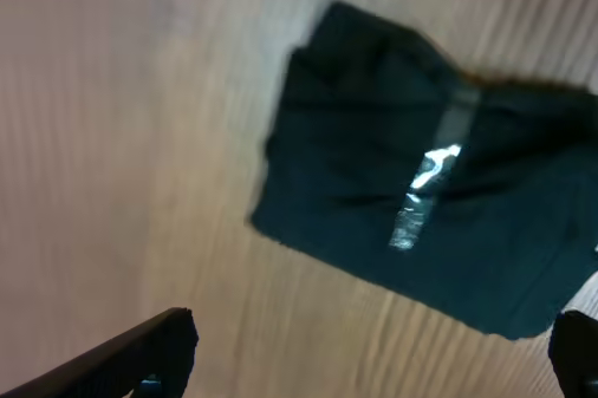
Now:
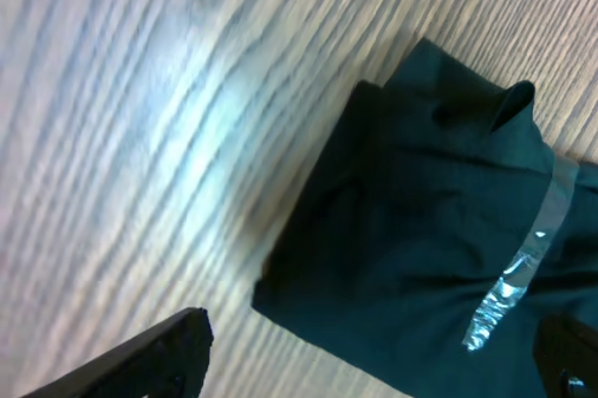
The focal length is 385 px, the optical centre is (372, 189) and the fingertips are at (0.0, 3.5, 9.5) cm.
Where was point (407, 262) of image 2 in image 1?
[331, 188]
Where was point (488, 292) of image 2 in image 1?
[401, 205]
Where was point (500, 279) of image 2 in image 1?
[407, 195]
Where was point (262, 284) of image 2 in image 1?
[251, 206]
